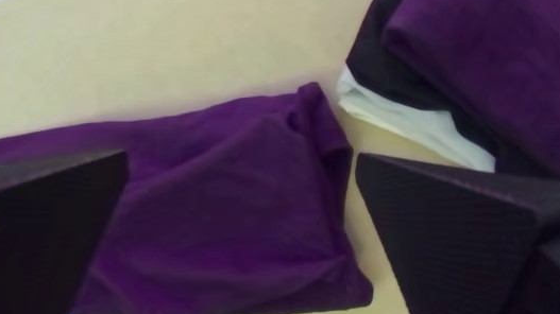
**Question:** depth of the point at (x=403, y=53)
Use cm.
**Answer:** The depth is 22.1 centimeters.

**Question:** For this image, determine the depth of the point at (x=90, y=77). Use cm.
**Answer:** I'd say 32.6 centimeters.

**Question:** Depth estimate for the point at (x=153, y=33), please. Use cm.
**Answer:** About 32.5 centimeters.

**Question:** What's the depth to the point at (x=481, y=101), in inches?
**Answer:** 8.0 inches or so.

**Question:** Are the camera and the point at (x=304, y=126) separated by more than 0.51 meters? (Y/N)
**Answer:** N

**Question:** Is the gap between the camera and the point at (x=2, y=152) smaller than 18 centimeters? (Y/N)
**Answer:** N

